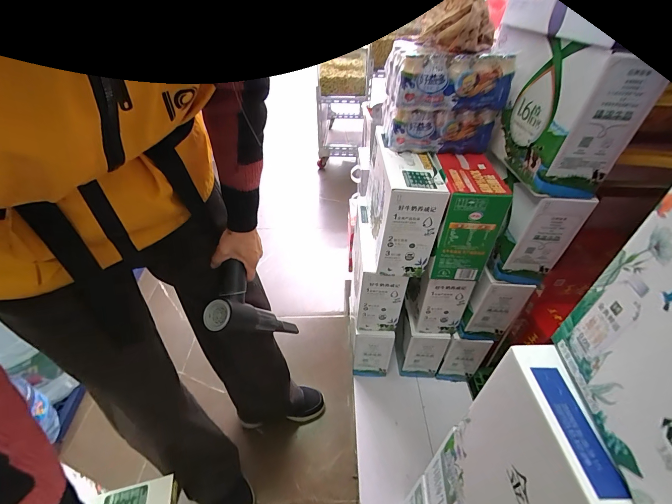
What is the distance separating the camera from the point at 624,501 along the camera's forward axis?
0.643 ft

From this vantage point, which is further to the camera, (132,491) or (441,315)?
(441,315)

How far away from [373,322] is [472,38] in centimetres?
61.8

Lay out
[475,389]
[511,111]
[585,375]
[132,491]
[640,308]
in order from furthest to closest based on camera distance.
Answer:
[475,389], [511,111], [132,491], [585,375], [640,308]

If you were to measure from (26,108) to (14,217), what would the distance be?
8.80 inches

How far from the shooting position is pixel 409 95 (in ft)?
1.864

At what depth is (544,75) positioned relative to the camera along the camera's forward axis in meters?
0.513

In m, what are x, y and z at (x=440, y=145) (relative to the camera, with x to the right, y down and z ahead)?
(0.214, -0.218, 0.643)

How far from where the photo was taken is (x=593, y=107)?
0.445 metres

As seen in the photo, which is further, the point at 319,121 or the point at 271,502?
the point at 319,121

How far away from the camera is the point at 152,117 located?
262 millimetres

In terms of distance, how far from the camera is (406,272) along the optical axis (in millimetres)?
674

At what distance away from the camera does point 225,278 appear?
55.1 centimetres

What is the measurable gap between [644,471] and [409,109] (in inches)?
22.38

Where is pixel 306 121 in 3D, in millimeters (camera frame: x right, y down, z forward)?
(-179, -780, 1864)

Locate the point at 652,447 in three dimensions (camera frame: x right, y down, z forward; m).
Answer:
(0.187, 0.116, 0.184)

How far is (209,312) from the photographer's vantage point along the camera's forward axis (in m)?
0.508

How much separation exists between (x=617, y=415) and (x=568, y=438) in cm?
3.6

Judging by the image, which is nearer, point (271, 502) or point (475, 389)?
point (271, 502)

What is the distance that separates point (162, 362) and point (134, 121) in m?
0.468

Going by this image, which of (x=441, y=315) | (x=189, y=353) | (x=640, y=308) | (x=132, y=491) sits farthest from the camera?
(x=189, y=353)

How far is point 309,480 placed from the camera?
0.822 meters

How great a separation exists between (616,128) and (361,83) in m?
1.485
